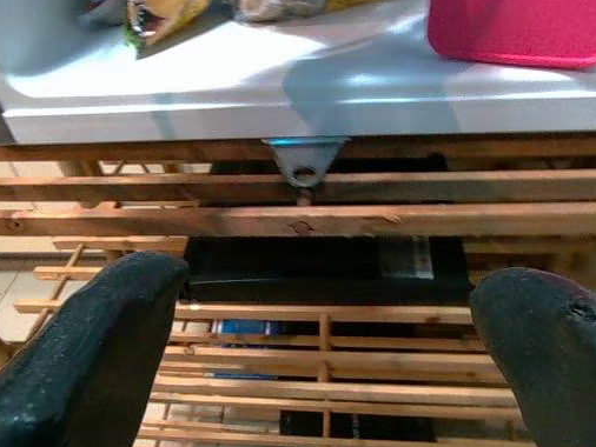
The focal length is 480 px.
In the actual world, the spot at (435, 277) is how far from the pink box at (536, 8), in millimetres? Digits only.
228
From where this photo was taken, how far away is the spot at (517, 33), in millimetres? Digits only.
251
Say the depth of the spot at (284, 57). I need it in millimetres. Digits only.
280
